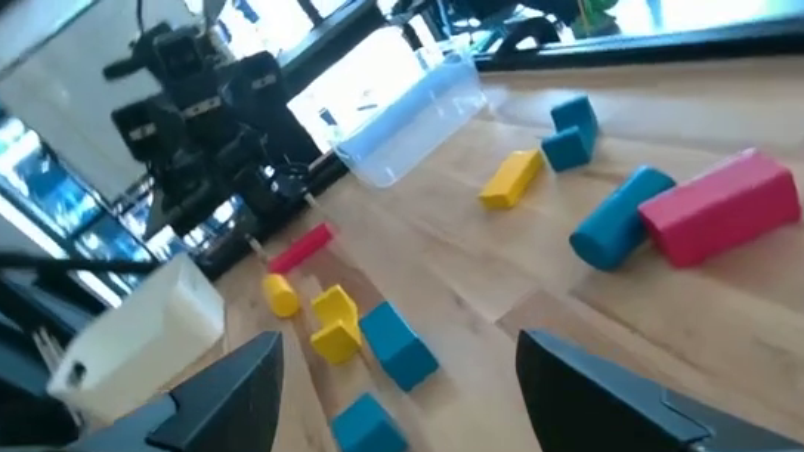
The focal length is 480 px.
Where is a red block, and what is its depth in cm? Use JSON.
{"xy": [710, 214], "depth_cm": 24.3}
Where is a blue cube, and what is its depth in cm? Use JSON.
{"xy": [401, 352], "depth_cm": 30.8}
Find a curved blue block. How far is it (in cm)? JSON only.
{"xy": [608, 235], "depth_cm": 27.7}
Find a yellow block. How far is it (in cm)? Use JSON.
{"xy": [503, 191], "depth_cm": 40.1}
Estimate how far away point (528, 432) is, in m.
0.247
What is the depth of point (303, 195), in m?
0.731
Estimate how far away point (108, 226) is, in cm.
320.5
